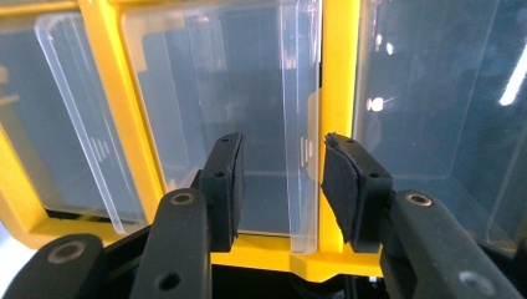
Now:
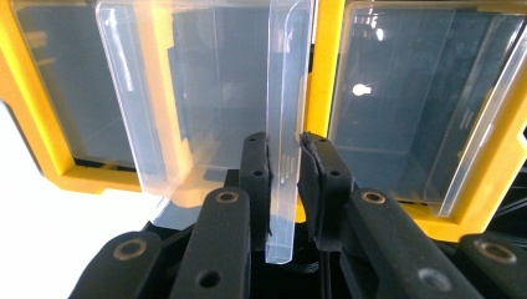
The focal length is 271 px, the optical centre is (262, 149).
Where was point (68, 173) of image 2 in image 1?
[39, 229]
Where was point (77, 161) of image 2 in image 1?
[50, 212]
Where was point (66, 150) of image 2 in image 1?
[35, 200]
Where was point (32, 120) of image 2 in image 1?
out of view
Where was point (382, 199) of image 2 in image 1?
on the gripper
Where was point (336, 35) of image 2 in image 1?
[354, 36]
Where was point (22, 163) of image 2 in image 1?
out of view
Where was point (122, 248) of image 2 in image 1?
on the gripper
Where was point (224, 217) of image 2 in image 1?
on the gripper
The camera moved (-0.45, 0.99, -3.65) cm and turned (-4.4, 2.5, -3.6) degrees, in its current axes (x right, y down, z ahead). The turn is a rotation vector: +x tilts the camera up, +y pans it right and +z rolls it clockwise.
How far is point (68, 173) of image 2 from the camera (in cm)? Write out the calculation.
Match in image 1: (39, 229)
Lens distortion: small
Corrected for the turn = (39, 229) rotated by (4.4, -2.5, 3.6) degrees = (19, 195)
Disparity in x = 19 - 68 = -49 px
Pixels from centre = 19 - 262 = -243 px
Depth = (focal length · move right - pixels from centre · move ahead) / disparity = (271 · (-0.45) - (-243) · (-3.65)) / (-49) = (-121.95 - 886.95) / (-49) = -1008.9 / (-49) = 20.6 cm
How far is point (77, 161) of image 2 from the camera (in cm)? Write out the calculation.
Match in image 1: (50, 212)
Lens distortion: small
Corrected for the turn = (50, 212) rotated by (4.4, -2.5, 3.6) degrees = (30, 178)
Disparity in x = 30 - 77 = -47 px
Pixels from centre = 30 - 262 = -232 px
Depth = (focal length · move right - pixels from centre · move ahead) / disparity = (271 · (-0.45) - (-232) · (-3.65)) / (-47) = (-121.95 - 846.8) / (-47) = -968.75 / (-47) = 20.6 cm
